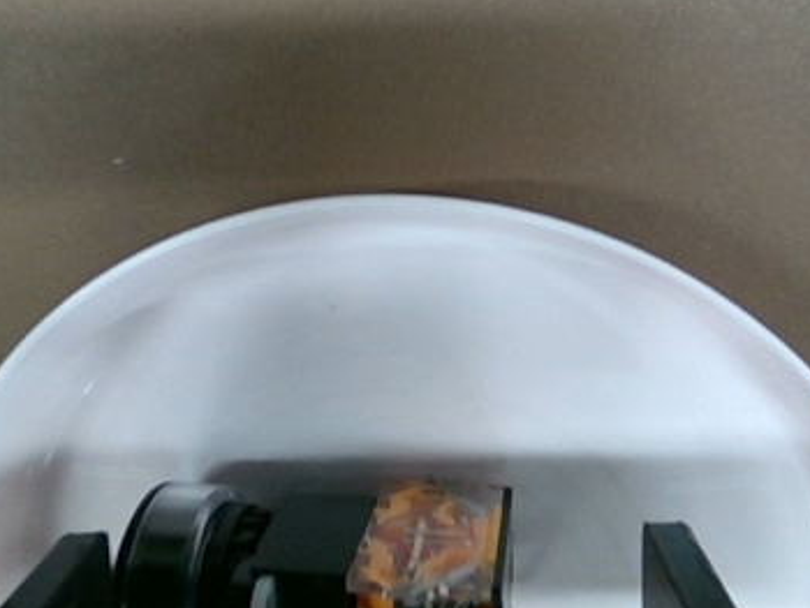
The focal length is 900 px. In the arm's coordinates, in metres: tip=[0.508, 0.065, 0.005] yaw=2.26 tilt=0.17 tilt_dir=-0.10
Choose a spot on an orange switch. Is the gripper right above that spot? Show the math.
Orange switch: at (364, 606)
Spot straight below the gripper: (378, 541)
Gap right in the picture ~ 0.001 m
Gap up in the picture ~ 0.001 m
Picture right, in the arm's axes = (cos(yaw), sin(yaw)) = (cos(2.26), sin(2.26)) = (-0.636, 0.772)
Picture up, in the arm's axes = (-sin(yaw), cos(yaw)) = (-0.772, -0.636)
Move = gap right * picture right + gap up * picture up = 0.001 * (-0.636, 0.772) + 0.001 * (-0.772, -0.636) = (-0.001, 0.000) m
Goal = tip + move = (0.508, 0.065) + (-0.001, 0.000) = (0.507, 0.065) m
Distance to move = sqrt((-0.001)**2 + 0.000**2) = 0.001 m
Lined up (within 0.02 m)? 0.001 < 0.02, so yes
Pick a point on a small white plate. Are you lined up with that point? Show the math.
Small white plate: at (387, 331)
Spot straight below the gripper: (378, 541)
Gap right in the picture ~ 0.001 m
Gap up in the picture ~ 0.038 m
Picture right, in the arm's axes = (cos(yaw), sin(yaw)) = (cos(2.26), sin(2.26)) = (-0.636, 0.772)
Picture up, in the arm's axes = (-sin(yaw), cos(yaw)) = (-0.772, -0.636)
Move = gap right * picture right + gap up * picture up = 0.001 * (-0.636, 0.772) + 0.038 * (-0.772, -0.636) = (-0.030, -0.023) m
Goal = tip + move = (0.508, 0.065) + (-0.030, -0.023) = (0.478, 0.042) m
Distance to move = sqrt((-0.030)**2 + (-0.023)**2) = 0.038 m
Lined up (within 0.02 m)? 0.038 >= 0.02, so no
